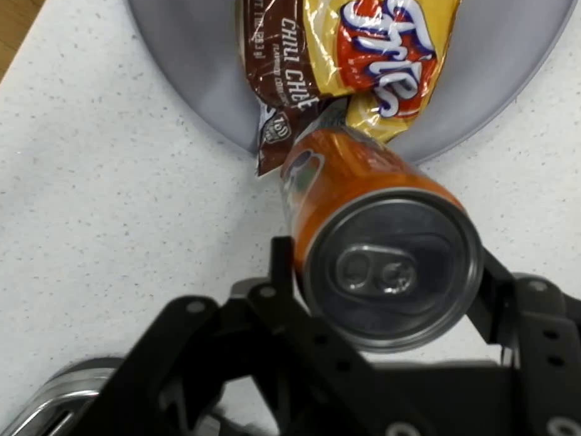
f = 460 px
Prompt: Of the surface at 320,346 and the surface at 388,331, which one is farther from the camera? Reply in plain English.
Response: My answer is the surface at 388,331.

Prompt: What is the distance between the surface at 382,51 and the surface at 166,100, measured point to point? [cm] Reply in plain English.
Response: Somewhere around 13.4 centimetres.

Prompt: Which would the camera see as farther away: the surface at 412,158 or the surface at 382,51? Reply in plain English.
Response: The surface at 412,158, it's more distant.

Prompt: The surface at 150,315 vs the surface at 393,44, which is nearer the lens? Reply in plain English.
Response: The surface at 393,44 is in front.

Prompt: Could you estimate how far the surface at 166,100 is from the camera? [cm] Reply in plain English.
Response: 28.6 centimetres.

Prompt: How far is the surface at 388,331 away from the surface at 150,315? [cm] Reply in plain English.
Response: Roughly 25.7 centimetres in a straight line.

